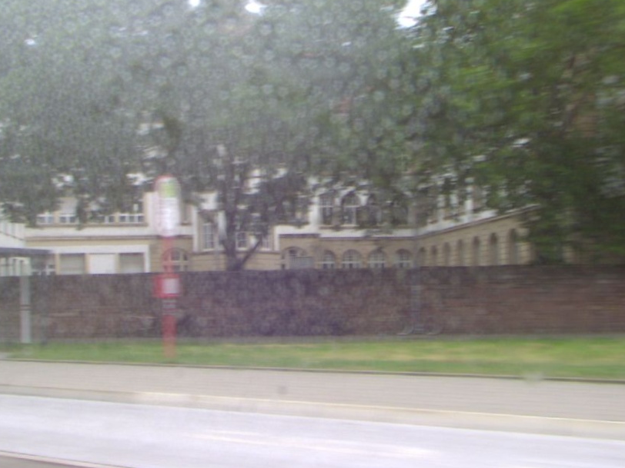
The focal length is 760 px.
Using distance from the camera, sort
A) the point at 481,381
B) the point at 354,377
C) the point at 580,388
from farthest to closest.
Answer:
the point at 354,377, the point at 481,381, the point at 580,388

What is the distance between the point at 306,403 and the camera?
981cm

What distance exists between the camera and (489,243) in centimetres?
5070

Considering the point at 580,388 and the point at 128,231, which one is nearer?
the point at 580,388

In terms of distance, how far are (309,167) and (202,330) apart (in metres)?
8.43

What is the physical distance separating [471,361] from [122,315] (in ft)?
55.0

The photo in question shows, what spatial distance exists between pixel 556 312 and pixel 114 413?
19.9m

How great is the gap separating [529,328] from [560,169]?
17.4 feet

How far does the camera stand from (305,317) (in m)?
26.8

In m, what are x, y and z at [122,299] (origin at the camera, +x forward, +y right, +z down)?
(27.24, -6.98, 2.29)

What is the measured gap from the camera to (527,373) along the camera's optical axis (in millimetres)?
11575

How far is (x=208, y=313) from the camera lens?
2688cm

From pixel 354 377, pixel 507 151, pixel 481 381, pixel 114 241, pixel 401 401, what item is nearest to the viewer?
pixel 401 401

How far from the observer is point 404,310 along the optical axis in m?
26.6

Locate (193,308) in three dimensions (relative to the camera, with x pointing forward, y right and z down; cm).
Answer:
(2698, -431, 259)

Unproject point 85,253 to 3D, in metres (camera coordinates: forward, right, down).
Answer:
(57.30, -17.54, 1.40)

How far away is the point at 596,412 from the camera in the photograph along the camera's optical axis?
8.63m

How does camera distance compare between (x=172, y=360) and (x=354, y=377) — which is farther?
(x=172, y=360)

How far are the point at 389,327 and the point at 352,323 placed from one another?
1.33 meters

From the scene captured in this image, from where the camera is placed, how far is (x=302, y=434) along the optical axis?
857 cm

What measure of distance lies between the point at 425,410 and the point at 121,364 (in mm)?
7854

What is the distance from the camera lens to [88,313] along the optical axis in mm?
27275

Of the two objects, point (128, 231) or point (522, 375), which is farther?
point (128, 231)
